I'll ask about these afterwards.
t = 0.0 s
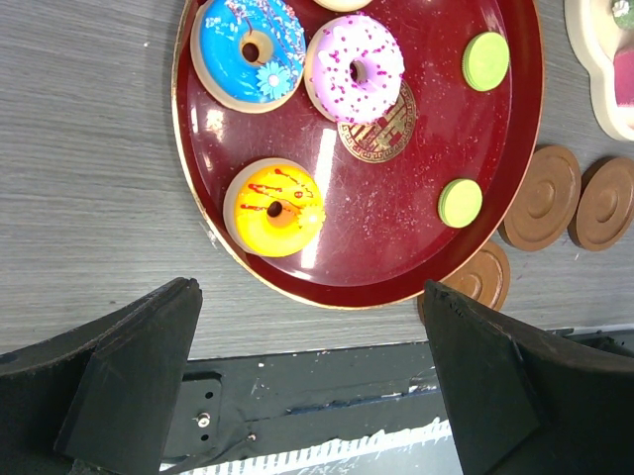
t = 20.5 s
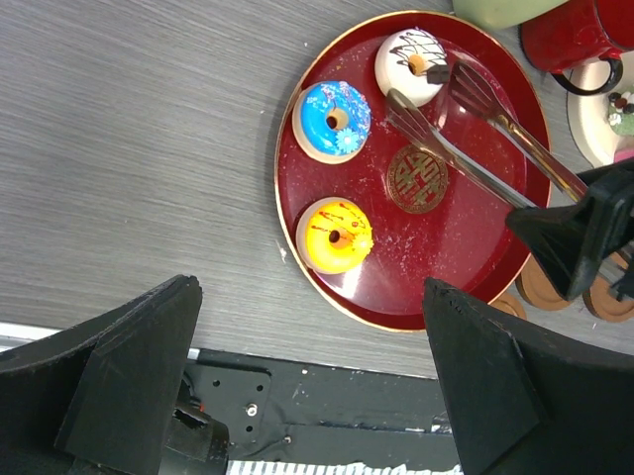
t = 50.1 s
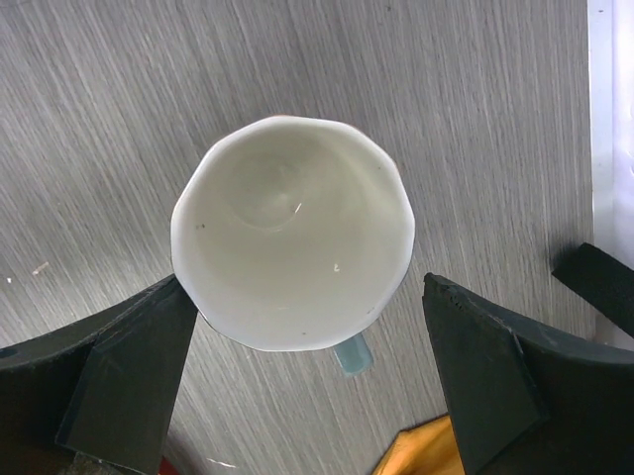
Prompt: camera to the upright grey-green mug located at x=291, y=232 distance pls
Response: Roughly 20.3 cm.

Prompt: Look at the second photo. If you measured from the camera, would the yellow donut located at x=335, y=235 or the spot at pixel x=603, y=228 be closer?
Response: The spot at pixel x=603, y=228.

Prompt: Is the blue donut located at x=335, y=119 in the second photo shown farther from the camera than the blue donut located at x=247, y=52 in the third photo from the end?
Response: Yes.

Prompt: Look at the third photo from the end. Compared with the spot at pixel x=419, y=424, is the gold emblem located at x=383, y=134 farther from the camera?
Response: No.

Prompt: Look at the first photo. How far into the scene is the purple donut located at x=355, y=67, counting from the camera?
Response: Roughly 26.4 cm.

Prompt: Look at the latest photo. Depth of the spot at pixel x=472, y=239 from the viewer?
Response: Roughly 28.1 cm.

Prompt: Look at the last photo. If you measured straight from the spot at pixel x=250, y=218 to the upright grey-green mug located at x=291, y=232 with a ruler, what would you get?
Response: Roughly 2.6 cm.

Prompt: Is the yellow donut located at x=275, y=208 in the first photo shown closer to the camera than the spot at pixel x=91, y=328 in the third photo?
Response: No.

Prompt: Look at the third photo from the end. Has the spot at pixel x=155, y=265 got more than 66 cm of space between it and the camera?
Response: No.

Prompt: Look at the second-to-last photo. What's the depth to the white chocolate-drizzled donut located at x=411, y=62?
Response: Roughly 34.4 cm.

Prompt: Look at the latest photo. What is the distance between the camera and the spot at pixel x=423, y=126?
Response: Roughly 24.8 cm.

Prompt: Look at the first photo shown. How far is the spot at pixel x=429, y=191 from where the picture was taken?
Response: Roughly 33.7 cm.

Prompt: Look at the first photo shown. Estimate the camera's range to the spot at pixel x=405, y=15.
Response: Roughly 28.3 cm.

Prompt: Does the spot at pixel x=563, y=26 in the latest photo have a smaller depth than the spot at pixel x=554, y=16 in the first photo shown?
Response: Yes.

